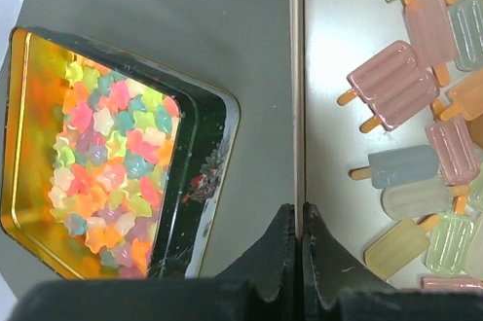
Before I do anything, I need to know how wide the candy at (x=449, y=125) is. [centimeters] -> About 1.4 centimeters.
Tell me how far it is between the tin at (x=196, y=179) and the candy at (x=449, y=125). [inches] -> About 6.1 inches apart.
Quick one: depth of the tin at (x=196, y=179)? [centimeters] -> 24.0 centimeters from the camera.
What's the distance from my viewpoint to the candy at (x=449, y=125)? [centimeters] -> The depth is 15.0 centimeters.
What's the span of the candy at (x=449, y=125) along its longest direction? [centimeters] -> I'd say 2.7 centimeters.
